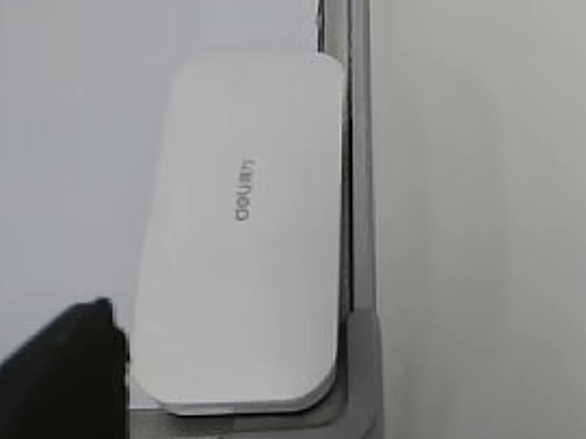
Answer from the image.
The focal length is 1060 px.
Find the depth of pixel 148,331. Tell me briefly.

Depth: 326 mm.

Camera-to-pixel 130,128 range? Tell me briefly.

It's 395 mm away.

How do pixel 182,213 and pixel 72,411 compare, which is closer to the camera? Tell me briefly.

Pixel 72,411, by the look of it.

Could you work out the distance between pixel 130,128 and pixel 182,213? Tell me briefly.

Approximately 56 mm.

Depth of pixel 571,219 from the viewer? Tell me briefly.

I'd estimate 362 mm.

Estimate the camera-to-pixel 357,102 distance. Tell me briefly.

Maybe 387 mm.

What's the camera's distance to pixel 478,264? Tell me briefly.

I'd estimate 357 mm.

